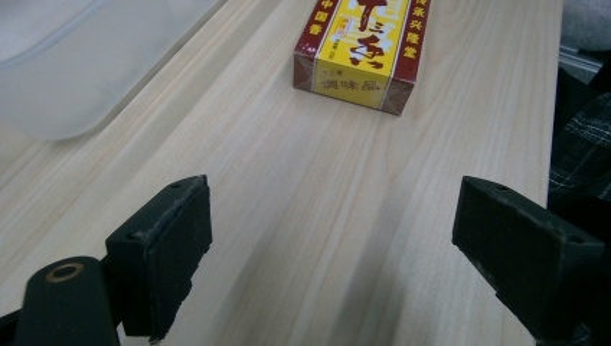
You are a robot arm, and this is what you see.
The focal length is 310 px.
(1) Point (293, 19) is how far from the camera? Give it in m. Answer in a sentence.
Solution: Along the camera's viewing axis, point (293, 19) is 0.195 metres out.
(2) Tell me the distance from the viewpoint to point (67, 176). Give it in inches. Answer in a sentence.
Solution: The camera sees point (67, 176) at a depth of 5.5 inches.
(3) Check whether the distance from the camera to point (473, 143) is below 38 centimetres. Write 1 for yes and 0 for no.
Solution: 1
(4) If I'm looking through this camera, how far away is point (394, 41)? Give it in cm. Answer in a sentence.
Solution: The distance from the camera to point (394, 41) is 15.4 centimetres.
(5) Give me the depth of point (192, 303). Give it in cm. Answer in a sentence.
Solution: Measured from the camera, point (192, 303) is 11.9 centimetres away.
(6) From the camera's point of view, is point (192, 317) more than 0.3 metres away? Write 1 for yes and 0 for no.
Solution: 0
